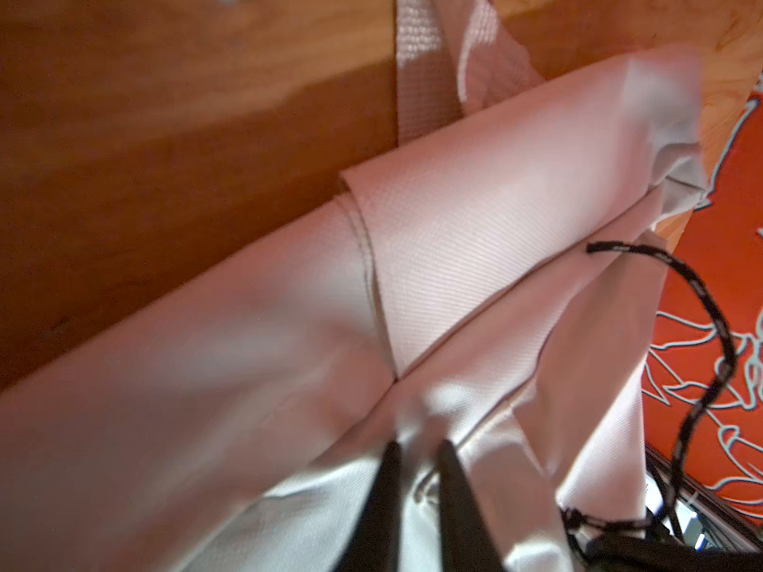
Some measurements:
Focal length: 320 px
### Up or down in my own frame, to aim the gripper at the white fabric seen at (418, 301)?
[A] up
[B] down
[A]

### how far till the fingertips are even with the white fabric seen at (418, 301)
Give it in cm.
1.4 centimetres.

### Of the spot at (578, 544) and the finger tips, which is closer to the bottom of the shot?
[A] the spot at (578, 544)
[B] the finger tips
[A]

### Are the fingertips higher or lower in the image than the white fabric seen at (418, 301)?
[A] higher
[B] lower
[B]

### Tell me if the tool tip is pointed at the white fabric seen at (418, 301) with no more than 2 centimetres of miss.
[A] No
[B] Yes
[A]

